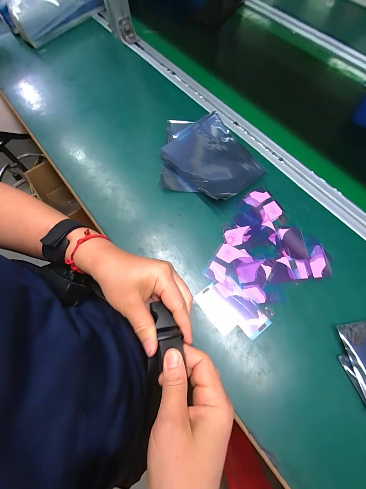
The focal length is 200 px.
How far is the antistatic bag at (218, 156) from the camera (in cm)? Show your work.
Edges: (162, 187), (231, 132)
Real size ≈ 14.9 cm
Apparent size = √((231 − 162)² + (187 − 132)²) = 88 px
Distance = focal length × real size ÷ apparent size = 200 × 14.9 ÷ 88 = 33.9 cm
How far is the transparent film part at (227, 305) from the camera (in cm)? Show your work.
Edges: (207, 286), (255, 338)
Real size ≈ 9.4 cm
Apparent size = √((255 − 207)² + (338 − 286)²) = 71 px
Distance = focal length × real size ÷ apparent size = 200 × 9.4 ÷ 71 = 26.5 cm
